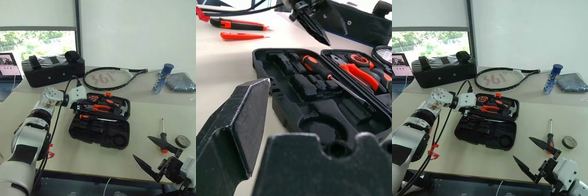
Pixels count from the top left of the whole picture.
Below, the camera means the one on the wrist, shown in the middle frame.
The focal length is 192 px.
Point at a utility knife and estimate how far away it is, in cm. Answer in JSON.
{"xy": [236, 24], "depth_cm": 46.8}
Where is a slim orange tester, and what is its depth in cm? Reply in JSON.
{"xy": [241, 36], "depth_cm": 42.9}
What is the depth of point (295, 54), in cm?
36.0
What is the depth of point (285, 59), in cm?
33.7
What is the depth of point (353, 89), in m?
0.294
